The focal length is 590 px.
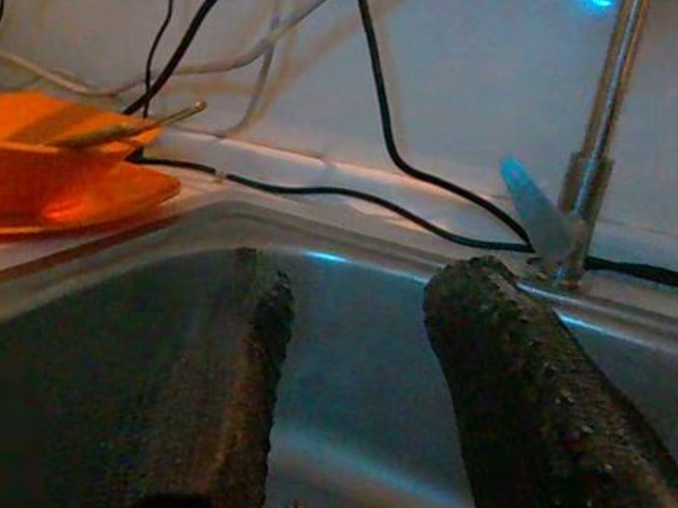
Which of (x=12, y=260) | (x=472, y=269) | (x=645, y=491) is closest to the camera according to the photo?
(x=645, y=491)

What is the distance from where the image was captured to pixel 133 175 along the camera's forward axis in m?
0.433

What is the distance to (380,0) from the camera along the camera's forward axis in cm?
44.4

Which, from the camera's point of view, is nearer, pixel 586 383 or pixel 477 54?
pixel 586 383

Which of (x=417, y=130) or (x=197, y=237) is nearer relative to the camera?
(x=197, y=237)

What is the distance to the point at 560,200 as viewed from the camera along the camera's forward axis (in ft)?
1.319

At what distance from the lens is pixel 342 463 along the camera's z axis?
0.429 m

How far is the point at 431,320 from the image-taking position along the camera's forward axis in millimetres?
104

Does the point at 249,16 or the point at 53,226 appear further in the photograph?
the point at 249,16

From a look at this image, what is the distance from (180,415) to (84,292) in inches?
11.42

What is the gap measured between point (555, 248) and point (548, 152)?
99 millimetres

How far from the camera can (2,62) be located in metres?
0.625

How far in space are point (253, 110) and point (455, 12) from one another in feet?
0.641

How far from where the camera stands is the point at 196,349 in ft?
0.230

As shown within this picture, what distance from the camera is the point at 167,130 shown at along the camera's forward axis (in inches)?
21.95

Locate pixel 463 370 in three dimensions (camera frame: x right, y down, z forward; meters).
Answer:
(0.019, 0.017, 0.088)

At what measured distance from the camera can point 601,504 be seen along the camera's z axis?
0.059 m

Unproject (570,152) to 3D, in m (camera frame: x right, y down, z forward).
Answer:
(0.169, -0.075, 0.426)

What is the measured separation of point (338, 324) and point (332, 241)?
61mm

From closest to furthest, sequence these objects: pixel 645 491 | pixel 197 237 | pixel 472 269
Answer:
pixel 645 491
pixel 472 269
pixel 197 237

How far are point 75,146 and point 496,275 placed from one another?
12.74 inches

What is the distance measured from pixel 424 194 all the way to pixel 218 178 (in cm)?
19.0

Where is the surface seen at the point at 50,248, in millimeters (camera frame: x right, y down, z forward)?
(-179, -3, 354)
